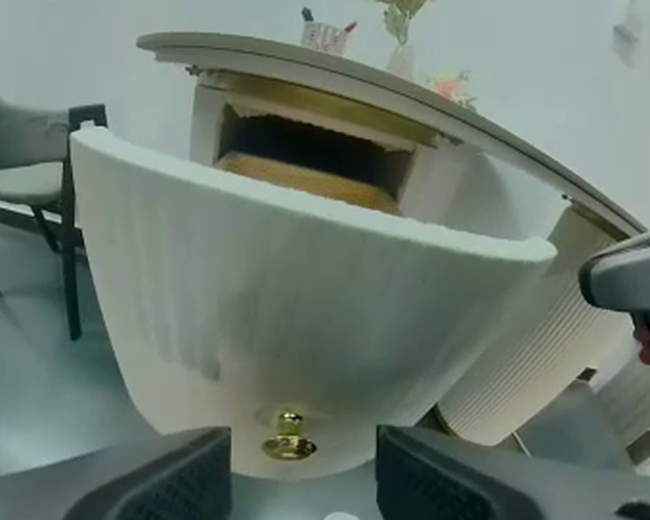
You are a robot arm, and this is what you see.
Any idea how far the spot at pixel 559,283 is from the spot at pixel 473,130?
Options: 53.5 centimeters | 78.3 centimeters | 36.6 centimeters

53.5 centimeters

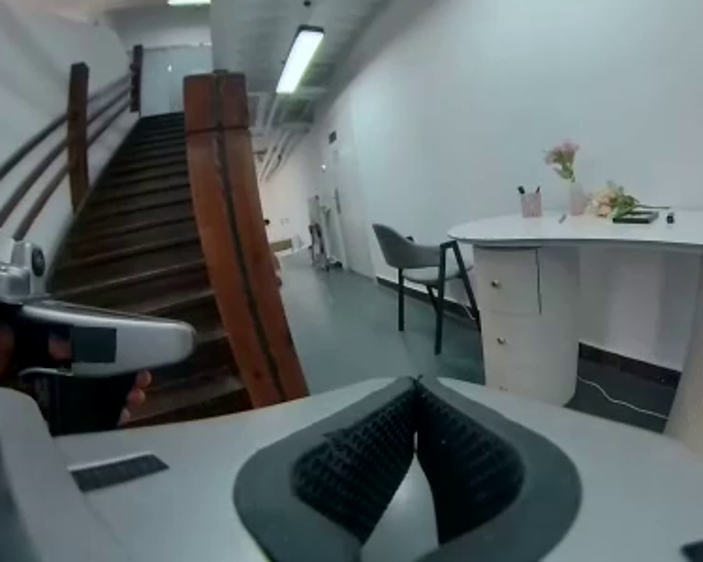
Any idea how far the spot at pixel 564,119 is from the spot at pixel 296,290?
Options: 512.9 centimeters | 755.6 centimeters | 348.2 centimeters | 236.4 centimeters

348.2 centimeters

